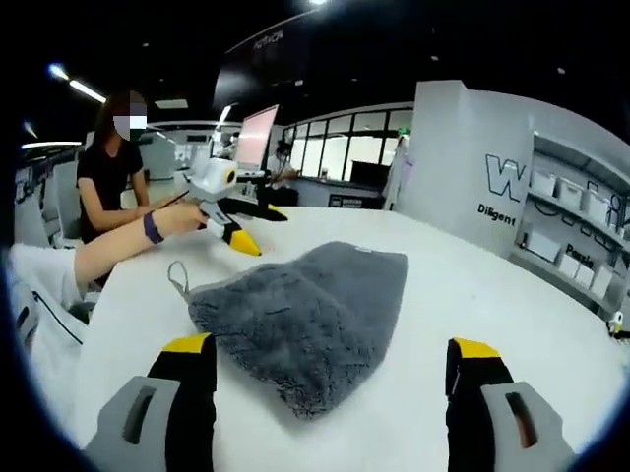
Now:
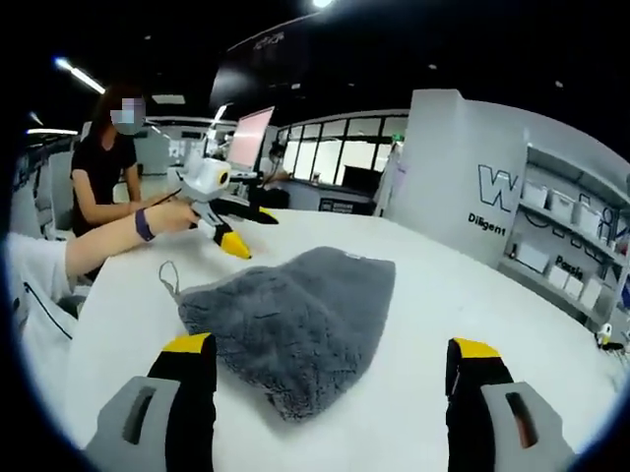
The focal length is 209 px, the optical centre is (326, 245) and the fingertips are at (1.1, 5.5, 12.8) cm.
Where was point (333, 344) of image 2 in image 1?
[345, 338]
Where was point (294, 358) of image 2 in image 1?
[306, 353]
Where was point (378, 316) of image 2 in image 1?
[391, 308]
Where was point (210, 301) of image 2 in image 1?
[220, 300]
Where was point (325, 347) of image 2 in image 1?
[337, 341]
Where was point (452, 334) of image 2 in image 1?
[456, 331]
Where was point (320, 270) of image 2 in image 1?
[331, 265]
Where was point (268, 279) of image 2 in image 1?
[279, 276]
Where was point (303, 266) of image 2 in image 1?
[314, 262]
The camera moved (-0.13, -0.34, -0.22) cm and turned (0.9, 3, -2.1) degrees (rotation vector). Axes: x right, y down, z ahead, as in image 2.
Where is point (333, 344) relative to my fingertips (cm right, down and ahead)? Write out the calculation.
In image 1: (345, 338)
Lens distortion: small
With the camera's turn undone = (345, 338) rotated by (-0.9, -3, 2.1) degrees = (331, 342)
Parallax in x = 331 − 333 = -2 px, too small to triangulate
Depth ≈ 15.6 cm
Right of the camera ≈ 0.5 cm
Down from the camera ≈ 8.0 cm
From the fingertips = (right, down, depth) − fingertips = (0.5, 8.0, 15.6) − (1.1, 5.5, 12.8) = (-0.6, 2.5, 2.8) cm
Between the fingers? no
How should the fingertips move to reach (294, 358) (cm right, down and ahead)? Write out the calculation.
In image 1: (306, 353)
Lens distortion: too large to triangulate
Depth ≈ 13.5 cm
Right of the camera ≈ -2.3 cm
Down from the camera ≈ 8.2 cm
From the fingertips = (right, down, depth) − fingertips = (-2.3, 8.2, 13.5) − (1.1, 5.5, 12.8) = (-3.4, 2.7, 0.7) cm
Between the fingers? no
